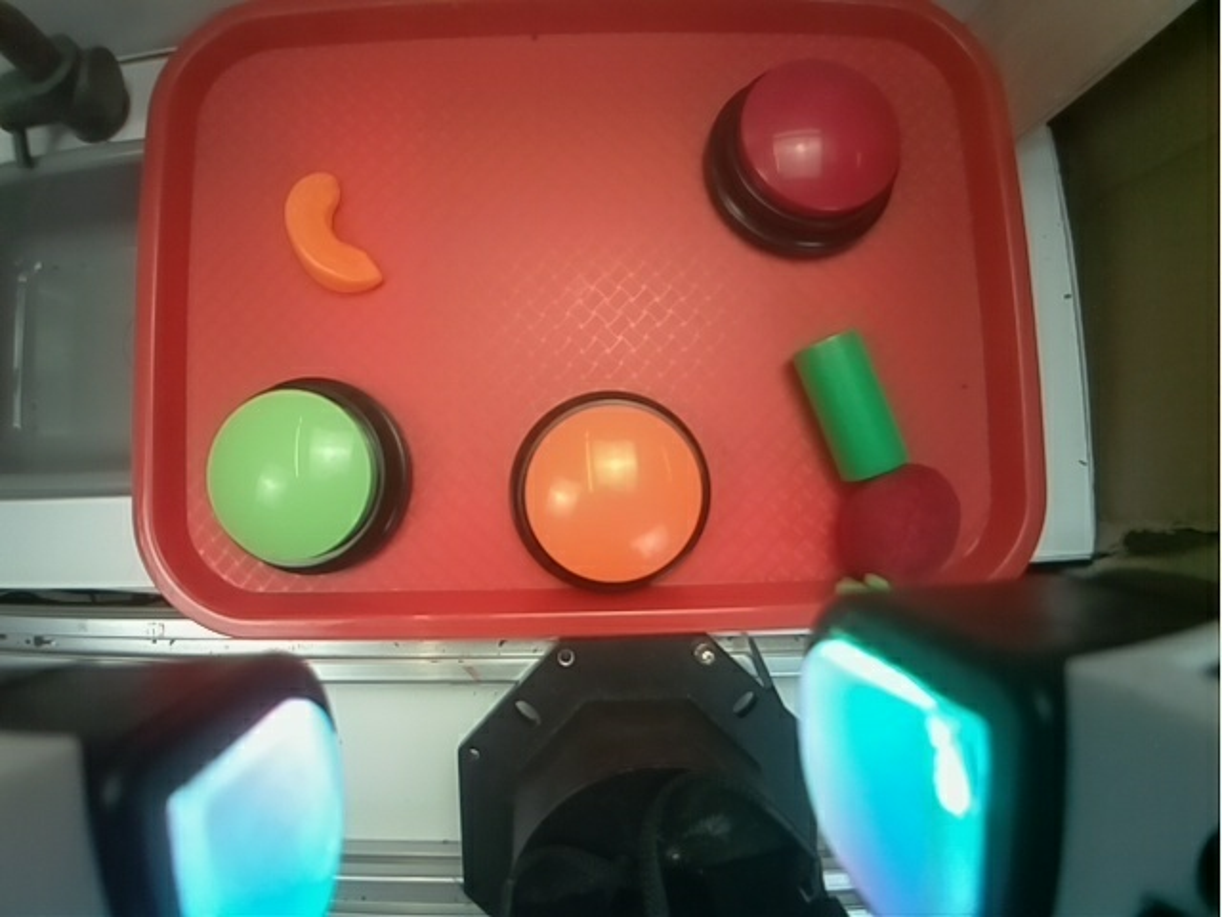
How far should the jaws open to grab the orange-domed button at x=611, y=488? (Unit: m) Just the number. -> 0.086
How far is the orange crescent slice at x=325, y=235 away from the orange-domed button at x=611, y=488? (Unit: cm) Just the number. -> 18.4
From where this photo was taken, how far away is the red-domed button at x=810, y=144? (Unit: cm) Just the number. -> 27.3
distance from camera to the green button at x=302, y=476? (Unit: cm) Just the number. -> 27.1
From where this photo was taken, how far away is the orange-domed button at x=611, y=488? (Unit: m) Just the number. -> 0.266
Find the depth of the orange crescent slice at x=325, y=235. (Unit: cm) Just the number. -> 29.8
